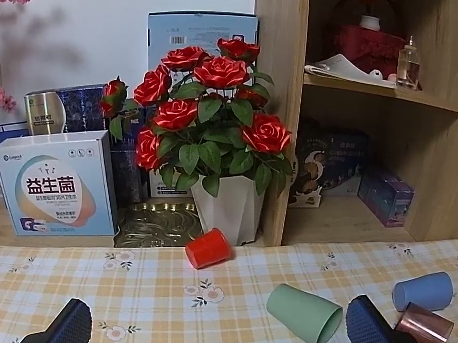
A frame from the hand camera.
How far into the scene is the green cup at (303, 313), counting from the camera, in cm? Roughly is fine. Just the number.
42

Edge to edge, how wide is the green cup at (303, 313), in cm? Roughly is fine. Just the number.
6

